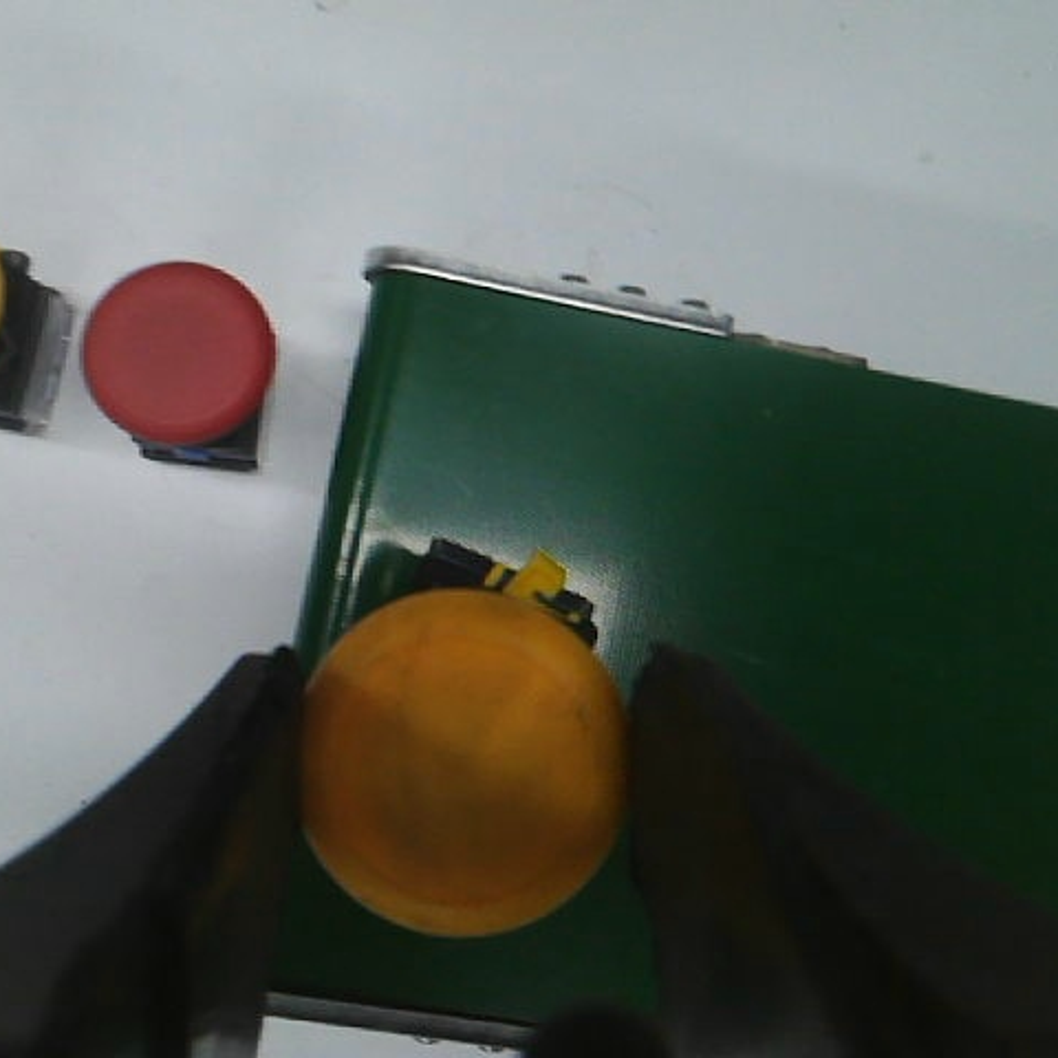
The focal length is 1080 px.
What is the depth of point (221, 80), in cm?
30.4
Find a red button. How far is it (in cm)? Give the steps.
Pixel: (181, 342)
Edges: (84, 353), (274, 353)
Apparent size = 274 − 84 = 190 px
Actual size ≈ 3.8 cm
Depth = focal length × actual size ÷ apparent size = 1080 × 3.8 ÷ 190 = 21.6 cm
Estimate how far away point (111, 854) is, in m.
0.08
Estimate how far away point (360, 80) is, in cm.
30.9
